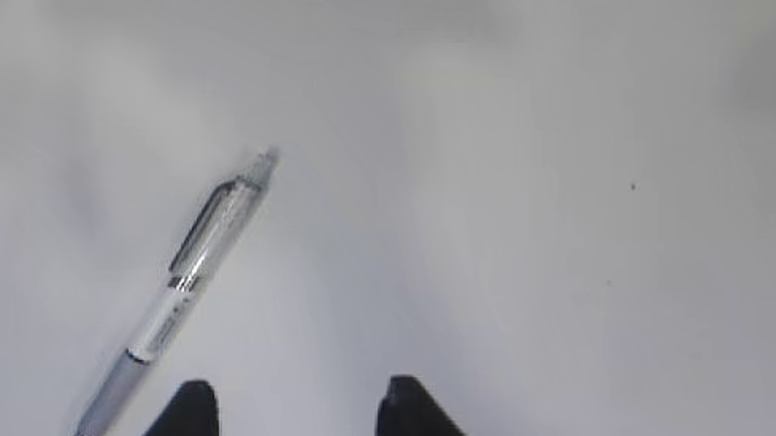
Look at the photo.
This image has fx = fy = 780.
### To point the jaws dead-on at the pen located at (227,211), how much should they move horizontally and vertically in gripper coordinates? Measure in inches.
It's 0.8 in to the left and 1.6 in down.

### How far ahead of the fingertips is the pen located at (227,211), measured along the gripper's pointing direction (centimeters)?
About 17.7 cm along the axis.

